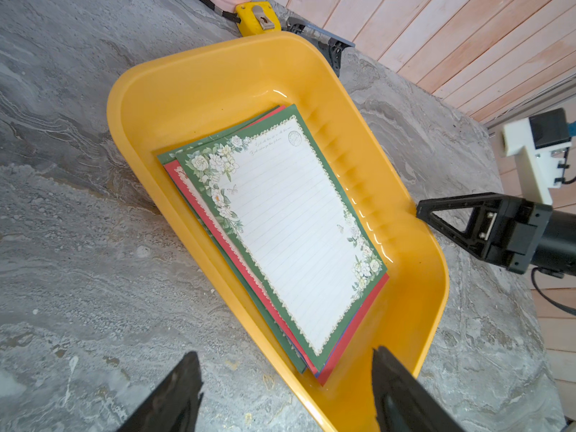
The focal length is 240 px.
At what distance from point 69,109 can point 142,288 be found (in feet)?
0.521

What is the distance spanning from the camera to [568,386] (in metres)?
0.547

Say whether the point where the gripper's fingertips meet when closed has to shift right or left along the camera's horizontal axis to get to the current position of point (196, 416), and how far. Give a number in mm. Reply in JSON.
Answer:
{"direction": "left", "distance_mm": 33}

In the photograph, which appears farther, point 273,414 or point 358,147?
point 358,147

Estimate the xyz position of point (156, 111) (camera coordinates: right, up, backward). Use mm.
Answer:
(-116, 85, -214)

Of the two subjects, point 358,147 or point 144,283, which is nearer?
point 144,283

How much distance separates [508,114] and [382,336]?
741 millimetres

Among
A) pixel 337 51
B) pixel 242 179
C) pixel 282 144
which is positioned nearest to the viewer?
pixel 242 179

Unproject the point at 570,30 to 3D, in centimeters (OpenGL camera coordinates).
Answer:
(54.2, 33.3, -47.5)

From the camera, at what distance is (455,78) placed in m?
0.556

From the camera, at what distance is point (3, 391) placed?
0.151 m

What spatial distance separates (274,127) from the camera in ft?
0.977

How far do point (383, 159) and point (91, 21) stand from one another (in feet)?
1.083

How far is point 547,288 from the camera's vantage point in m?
0.578

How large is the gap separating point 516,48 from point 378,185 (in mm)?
490

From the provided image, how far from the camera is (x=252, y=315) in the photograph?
0.750 feet

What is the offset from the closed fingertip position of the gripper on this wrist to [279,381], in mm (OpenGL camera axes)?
(-8, -97, -137)

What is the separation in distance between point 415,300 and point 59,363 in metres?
0.340

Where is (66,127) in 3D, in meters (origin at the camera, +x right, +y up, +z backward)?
(-0.188, 0.070, -0.206)

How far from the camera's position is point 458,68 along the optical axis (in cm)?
53.3

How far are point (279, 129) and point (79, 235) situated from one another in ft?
0.727

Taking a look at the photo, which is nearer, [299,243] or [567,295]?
[299,243]

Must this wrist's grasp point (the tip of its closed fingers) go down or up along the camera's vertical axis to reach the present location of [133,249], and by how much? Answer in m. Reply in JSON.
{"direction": "up", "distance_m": 0.026}

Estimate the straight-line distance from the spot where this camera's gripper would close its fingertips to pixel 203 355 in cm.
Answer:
14.6

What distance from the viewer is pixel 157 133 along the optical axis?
0.754ft

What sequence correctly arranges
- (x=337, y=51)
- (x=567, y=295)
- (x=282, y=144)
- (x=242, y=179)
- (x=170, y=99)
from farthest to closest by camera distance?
(x=567, y=295), (x=337, y=51), (x=282, y=144), (x=242, y=179), (x=170, y=99)

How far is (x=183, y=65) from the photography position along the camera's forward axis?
0.200m
